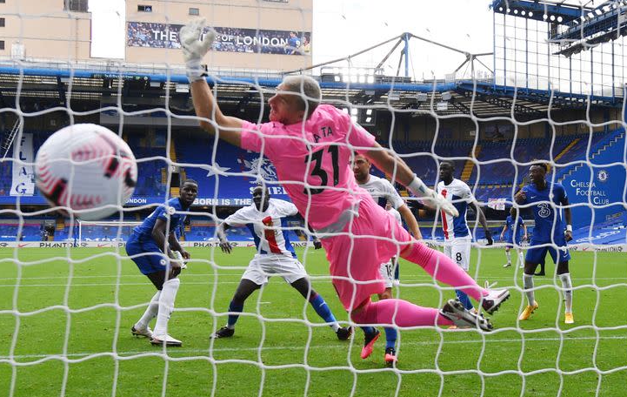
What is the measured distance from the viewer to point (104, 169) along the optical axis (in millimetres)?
3717

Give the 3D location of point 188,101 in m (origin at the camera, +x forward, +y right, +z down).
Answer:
(15.80, -2.95, -2.29)

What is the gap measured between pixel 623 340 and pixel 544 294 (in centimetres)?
463

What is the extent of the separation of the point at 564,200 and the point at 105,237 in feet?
85.5

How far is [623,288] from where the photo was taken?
12.6m

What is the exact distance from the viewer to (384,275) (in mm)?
8183

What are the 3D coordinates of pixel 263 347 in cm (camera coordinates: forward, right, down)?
(673, -51, 150)

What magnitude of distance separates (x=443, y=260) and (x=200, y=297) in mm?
7339

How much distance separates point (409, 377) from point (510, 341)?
2000 mm

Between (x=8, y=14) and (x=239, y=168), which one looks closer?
(x=8, y=14)

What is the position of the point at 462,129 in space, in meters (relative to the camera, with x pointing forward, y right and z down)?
(36.65, 8.09, -3.76)

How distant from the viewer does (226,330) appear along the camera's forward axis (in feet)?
24.4

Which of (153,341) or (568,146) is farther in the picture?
(568,146)

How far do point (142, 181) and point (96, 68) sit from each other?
24428mm

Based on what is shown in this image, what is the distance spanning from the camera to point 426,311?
4601mm

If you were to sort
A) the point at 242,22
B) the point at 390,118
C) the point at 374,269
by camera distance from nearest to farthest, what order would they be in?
the point at 374,269 < the point at 242,22 < the point at 390,118

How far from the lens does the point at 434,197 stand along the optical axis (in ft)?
14.7

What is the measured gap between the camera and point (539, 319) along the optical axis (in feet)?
28.7

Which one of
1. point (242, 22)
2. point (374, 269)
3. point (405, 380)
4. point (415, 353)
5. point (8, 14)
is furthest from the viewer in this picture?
point (242, 22)

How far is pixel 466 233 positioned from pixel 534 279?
6.19m

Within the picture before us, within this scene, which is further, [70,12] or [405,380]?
[405,380]

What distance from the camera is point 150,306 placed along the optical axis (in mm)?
7242

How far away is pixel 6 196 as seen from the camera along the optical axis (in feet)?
107
